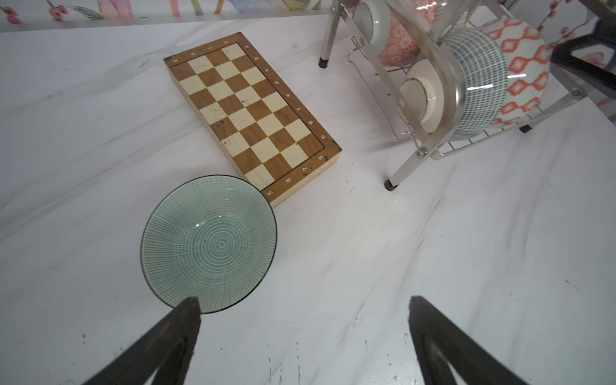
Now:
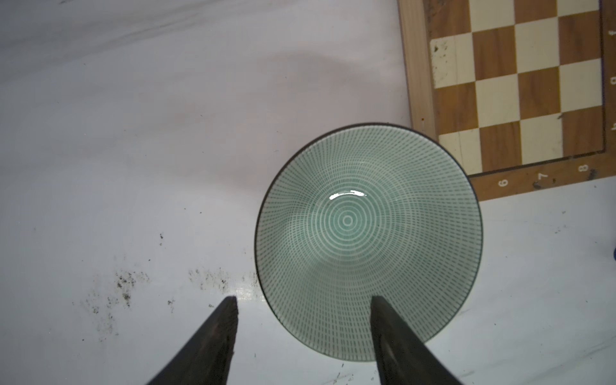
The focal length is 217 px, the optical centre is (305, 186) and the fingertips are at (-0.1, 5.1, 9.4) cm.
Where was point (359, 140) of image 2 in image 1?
[191, 191]
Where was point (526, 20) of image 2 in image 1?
[260, 118]
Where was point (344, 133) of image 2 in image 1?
[179, 190]
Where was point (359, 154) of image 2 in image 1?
[201, 199]
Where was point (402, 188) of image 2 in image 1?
[238, 206]
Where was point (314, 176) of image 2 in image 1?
[183, 225]
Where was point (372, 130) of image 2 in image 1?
[194, 183]
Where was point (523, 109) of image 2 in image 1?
[279, 148]
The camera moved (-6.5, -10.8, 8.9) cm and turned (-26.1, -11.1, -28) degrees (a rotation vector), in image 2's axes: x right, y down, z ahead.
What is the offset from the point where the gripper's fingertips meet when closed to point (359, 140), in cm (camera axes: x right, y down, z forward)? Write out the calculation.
In image 1: (191, 191)
Lens distortion: small
With the camera's turn undone = (191, 191) rotated by (26.1, 11.1, 28) degrees = (263, 43)
Shift in y = 43 - 140 = -97 px
Pixels from centre = 43 - 186 = -143 px
Depth = (focal length * move down - pixels from centre * move ahead) / shift = (217 * (-10.8) - (-143) * 8.9) / (-97) = (-2343.6 - (-1272.7)) / (-97) = -1070.9 / (-97) = 11.0 cm
Right of the camera = (x - centre x) * depth / focal length = (359 - 305) * 11.0 / 217 = 2.7 cm
Down from the camera = (y - centre y) * depth / focal length = (140 - 186) * 11.0 / 217 = -2.3 cm
Offset = (right, down, depth) - fingertips = (2.7, -2.3, 11.0) - (-0.1, 5.1, 9.4) = (2.8, -7.4, 1.6) cm
Would the fingertips close on that exact spot? no
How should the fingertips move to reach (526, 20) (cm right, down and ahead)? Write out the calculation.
In image 1: (260, 118)
Lens distortion: small
With the camera's turn undone = (260, 118) rotated by (26.1, 11.1, 28) degrees = (372, -23)
Shift in x = 372 - 526 = -154 px
Pixels from centre = 372 - 305 = 67 px
Depth = (focal length * move right - pixels from centre * move ahead) / shift = (217 * (-6.5) - 67 * 8.9) / (-154) = (-1410.5 - 596.3) / (-154) = -2006.8 / (-154) = 13.0 cm
Right of the camera: about 13.4 cm
Down from the camera: about -9.3 cm
Offset = (right, down, depth) - fingertips = (13.4, -9.3, 13.0) - (-0.1, 5.1, 9.4) = (13.5, -14.4, 3.6) cm
Would the fingertips close on that exact spot? no
